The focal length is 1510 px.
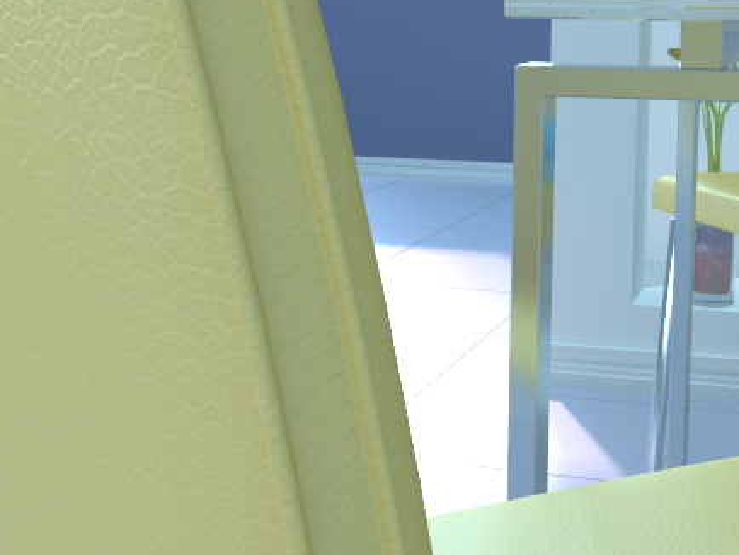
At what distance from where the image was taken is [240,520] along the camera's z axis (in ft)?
0.73

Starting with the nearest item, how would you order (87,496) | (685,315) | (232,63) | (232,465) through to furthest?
(232,63), (232,465), (87,496), (685,315)

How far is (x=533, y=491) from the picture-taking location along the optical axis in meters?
0.80

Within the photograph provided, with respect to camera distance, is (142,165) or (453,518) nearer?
(142,165)

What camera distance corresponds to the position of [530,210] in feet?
2.55

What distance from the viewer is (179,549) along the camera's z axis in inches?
9.5

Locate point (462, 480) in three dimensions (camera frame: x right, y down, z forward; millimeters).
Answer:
(112, 245, 1837)

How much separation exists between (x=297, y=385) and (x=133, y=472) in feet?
0.17

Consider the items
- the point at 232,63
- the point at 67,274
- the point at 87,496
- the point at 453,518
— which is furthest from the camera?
the point at 453,518

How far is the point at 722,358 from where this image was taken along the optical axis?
7.15ft

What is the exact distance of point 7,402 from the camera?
0.32 m

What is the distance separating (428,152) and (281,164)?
14.4ft

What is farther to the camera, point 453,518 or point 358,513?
point 453,518

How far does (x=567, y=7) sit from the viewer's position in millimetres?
717

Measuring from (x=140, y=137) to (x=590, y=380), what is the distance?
2.07m

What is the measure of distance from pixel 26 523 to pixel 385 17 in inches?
170

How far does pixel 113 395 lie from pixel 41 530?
0.08 metres

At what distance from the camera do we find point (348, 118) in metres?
4.65

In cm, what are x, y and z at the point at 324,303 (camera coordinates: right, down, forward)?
(-1, 0, 21)

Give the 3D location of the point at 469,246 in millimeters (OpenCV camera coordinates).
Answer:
(228, -73, 3453)

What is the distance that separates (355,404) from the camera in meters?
0.21

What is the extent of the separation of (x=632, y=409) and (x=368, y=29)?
104 inches
